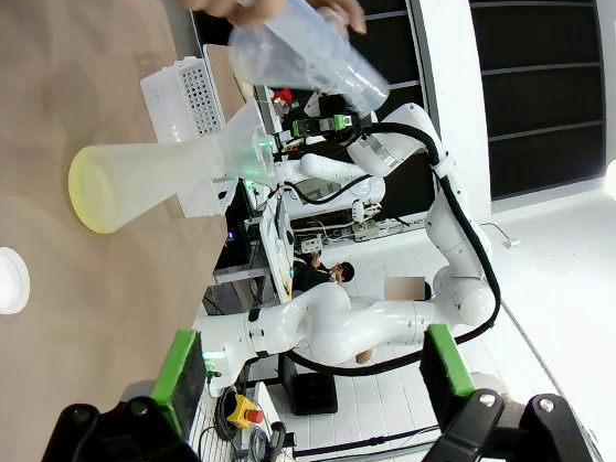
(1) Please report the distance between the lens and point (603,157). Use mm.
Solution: 4751 mm
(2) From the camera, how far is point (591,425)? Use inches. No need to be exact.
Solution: 87 in
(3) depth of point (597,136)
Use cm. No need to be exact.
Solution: 460 cm
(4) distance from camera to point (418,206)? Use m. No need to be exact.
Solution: 5.11 m
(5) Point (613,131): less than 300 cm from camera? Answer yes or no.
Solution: No
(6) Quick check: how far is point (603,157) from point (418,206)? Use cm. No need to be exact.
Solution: 308 cm
